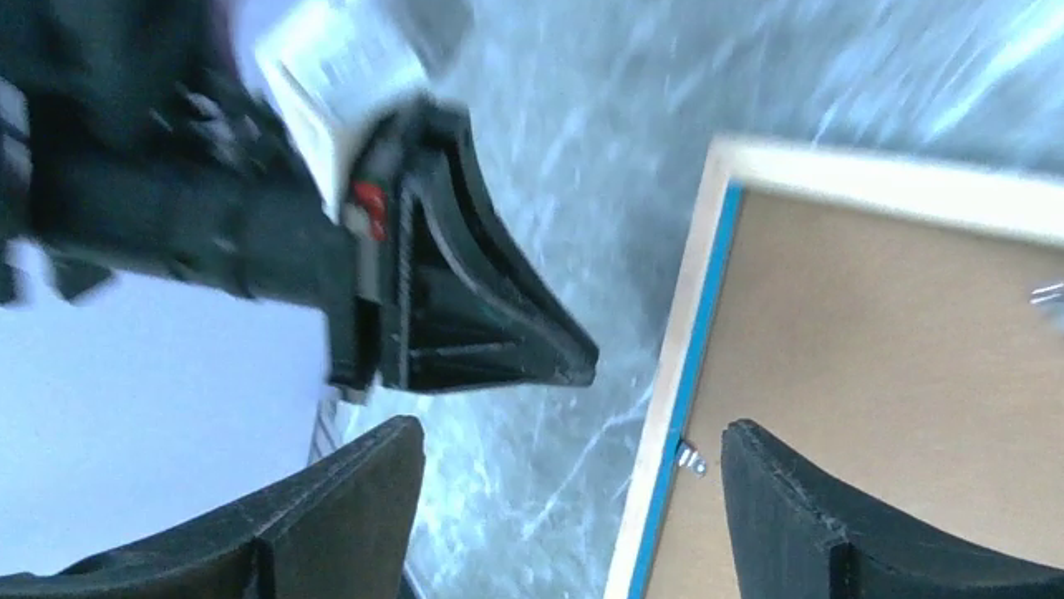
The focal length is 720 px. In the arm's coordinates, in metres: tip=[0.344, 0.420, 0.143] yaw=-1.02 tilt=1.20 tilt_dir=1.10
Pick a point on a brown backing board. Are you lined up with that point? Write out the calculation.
Brown backing board: pixel (1053, 447)
Going straight down, the gripper lands at: (912, 416)
Gap right in the picture ≈ 0.037 m
Gap up in the picture ≈ -0.008 m
Picture right, in the arm's axes = (cos(yaw), sin(yaw)) = (cos(-1.02), sin(-1.02)) = (0.523, -0.852)
Picture up, in the arm's axes = (-sin(yaw), cos(yaw)) = (0.852, 0.523)
Move = gap right × picture right + gap up × picture up = 0.037 × (0.523, -0.852) + (-0.008) × (0.852, 0.523) = (0.013, -0.036) m
Goal = tip + move = (0.344, 0.420) + (0.013, -0.036) = (0.357, 0.384) m
Distance to move = √(0.013² + (-0.036)²) = 0.038 m
Lined up (within 0.02 m)? 0.038 ≥ 0.02, so no
